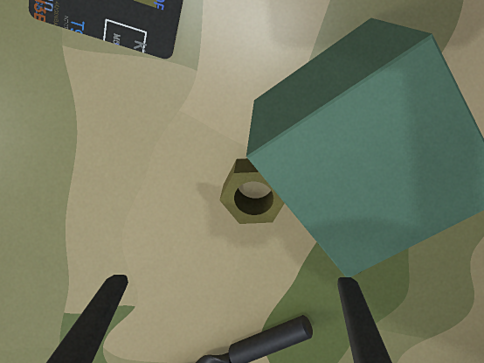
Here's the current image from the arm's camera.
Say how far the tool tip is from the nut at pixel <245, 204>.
Around 2.3 inches.

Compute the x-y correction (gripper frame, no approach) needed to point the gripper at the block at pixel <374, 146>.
1.5 inches right / 1.5 inches up.

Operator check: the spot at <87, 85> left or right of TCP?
Left.

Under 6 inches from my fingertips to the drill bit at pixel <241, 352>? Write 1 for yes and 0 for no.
1

